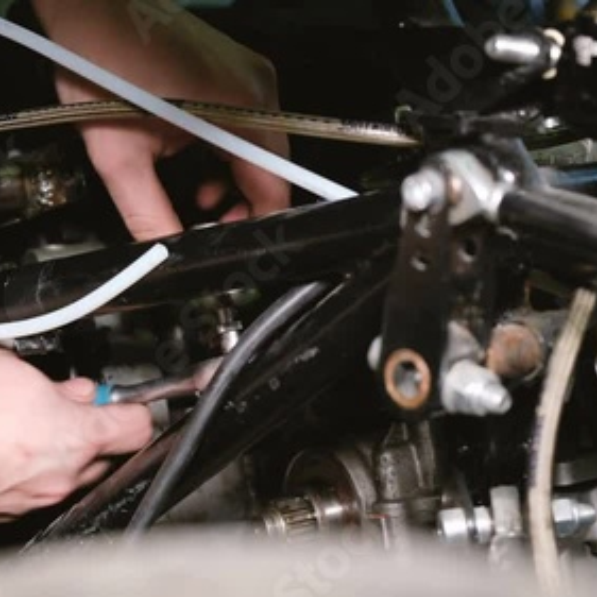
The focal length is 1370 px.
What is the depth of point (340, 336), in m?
0.640
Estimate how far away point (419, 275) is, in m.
0.574
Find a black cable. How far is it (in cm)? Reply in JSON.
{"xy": [217, 400], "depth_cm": 66.3}
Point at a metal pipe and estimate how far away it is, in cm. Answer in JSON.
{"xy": [183, 268], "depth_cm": 68.9}
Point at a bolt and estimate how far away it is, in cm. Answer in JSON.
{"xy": [474, 391], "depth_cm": 56.2}
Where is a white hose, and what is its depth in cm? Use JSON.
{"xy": [5, 330], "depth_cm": 71.7}
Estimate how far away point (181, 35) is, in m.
0.860
